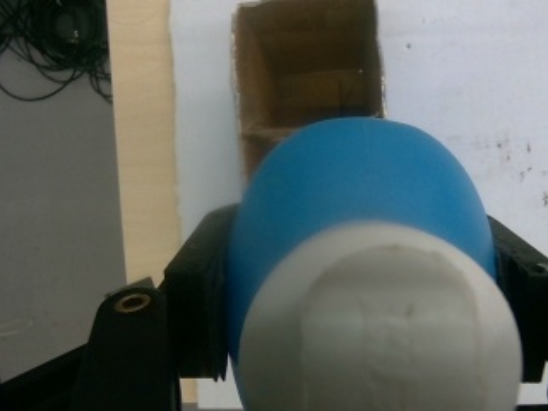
nearest pick (the white cap at pixel (384, 329), the surface at (127, 240)):
the white cap at pixel (384, 329)
the surface at (76, 45) camera depth:
1207 mm
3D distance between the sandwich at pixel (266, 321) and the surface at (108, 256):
not visible
